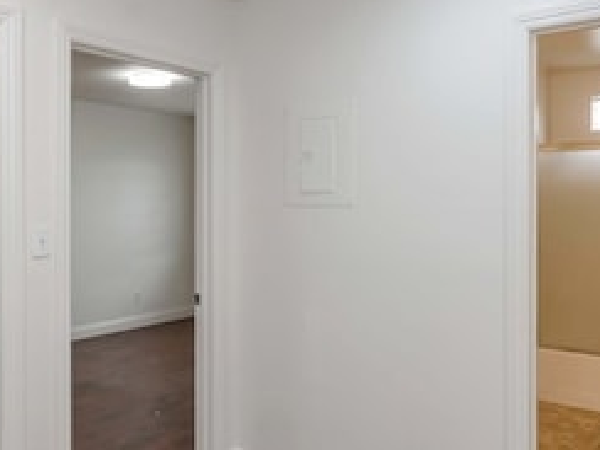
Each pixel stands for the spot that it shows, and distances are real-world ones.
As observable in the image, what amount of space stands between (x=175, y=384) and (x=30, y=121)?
3.25 meters

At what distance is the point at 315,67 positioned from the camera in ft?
9.89

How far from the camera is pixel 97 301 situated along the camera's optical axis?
6.76 m

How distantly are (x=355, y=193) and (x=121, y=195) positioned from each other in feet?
15.5

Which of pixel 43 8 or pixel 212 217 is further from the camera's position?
pixel 212 217

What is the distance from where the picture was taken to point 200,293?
10.6ft

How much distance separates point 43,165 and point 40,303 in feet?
1.74

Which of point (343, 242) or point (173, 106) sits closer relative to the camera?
point (343, 242)

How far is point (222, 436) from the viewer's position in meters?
3.26

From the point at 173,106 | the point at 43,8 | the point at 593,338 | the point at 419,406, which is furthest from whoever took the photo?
the point at 173,106

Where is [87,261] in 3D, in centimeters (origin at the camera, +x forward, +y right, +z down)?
(665, -232, 39)

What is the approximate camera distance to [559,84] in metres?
5.25

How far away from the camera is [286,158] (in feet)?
10.3

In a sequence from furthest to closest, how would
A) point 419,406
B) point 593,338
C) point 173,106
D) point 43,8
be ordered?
1. point 173,106
2. point 593,338
3. point 419,406
4. point 43,8

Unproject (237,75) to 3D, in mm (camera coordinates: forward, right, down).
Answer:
(3271, -344, -784)

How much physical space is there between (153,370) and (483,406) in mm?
3561

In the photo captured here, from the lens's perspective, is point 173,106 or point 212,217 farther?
point 173,106

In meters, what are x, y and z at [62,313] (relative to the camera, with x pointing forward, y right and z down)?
(2.45, -0.95, 0.35)

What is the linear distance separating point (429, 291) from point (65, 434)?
1594mm

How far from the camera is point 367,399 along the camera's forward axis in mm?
2934

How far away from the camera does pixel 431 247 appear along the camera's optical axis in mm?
2711

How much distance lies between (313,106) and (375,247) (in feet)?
2.39

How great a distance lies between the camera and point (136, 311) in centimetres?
725
